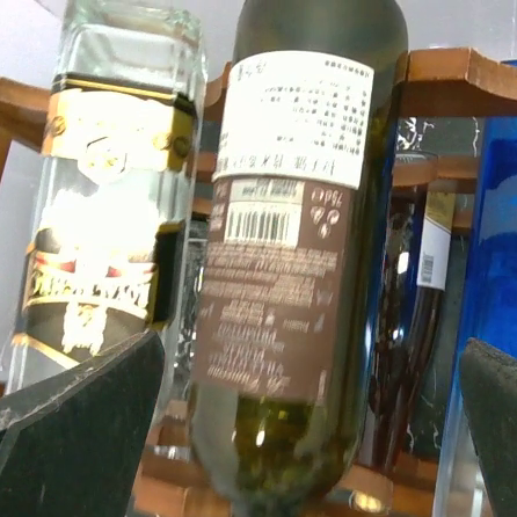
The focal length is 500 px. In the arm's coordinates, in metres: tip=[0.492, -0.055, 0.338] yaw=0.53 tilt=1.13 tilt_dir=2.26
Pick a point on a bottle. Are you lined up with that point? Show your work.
Bottle: pixel (289, 300)
Where the gripper would land if it went straight down: (340, 352)
Gap right in the image ≈ -0.014 m
Gap up in the image ≈ 0.018 m
Image right, in the arm's axes = (cos(yaw), sin(yaw)) = (cos(0.53), sin(0.53)) = (0.863, 0.506)
Image up, in the arm's axes = (-sin(yaw), cos(yaw)) = (-0.506, 0.863)
Move = gap right * image right + gap up * image up = -0.014 * (0.863, 0.506) + 0.018 * (-0.506, 0.863) = (-0.021, 0.008) m
Target = tip + move = (0.492, -0.055) + (-0.021, 0.008) = (0.471, -0.047) m
Distance to move = sqrt((-0.021)^2 + 0.008^2) = 0.022 m
Lined up (within 0.02 m)? 0.022 >= 0.02, so no
